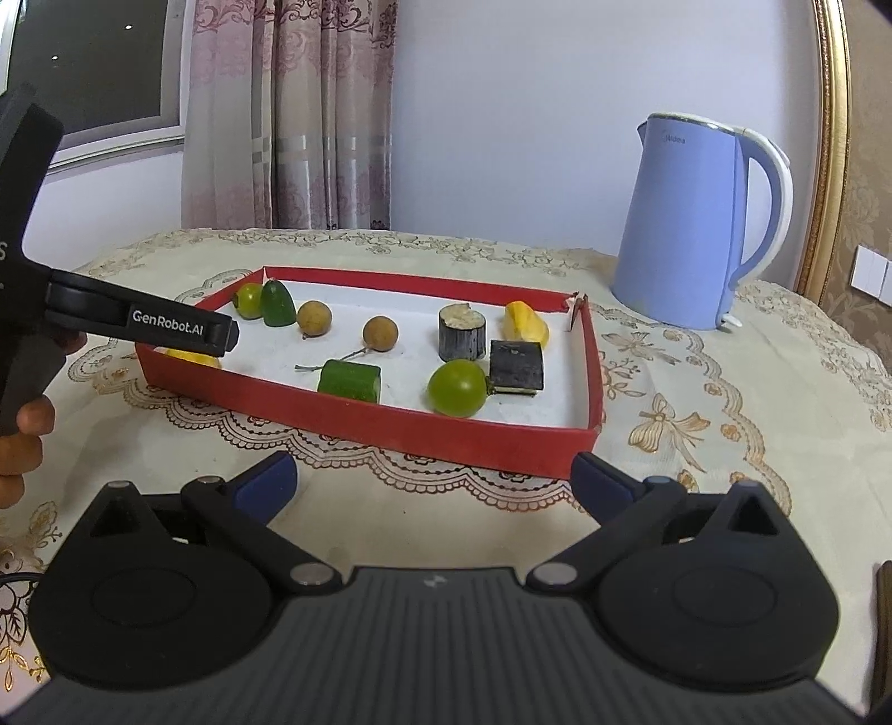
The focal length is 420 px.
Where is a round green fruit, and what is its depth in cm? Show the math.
Location: (456, 388)
Edges: (427, 388), (486, 388)
Span in the image = 486 − 427 = 59 px
Actual span ≈ 3.5 cm
Depth = focal length × actual span ÷ span in the image = 420 × 3.5 ÷ 59 = 24.9 cm
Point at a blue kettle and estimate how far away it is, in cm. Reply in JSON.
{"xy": [679, 265], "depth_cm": 38.5}
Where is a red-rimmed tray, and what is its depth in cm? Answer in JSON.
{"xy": [518, 434], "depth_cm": 19.2}
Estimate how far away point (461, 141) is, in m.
1.198
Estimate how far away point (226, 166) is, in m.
0.864
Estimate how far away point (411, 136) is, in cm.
127.2
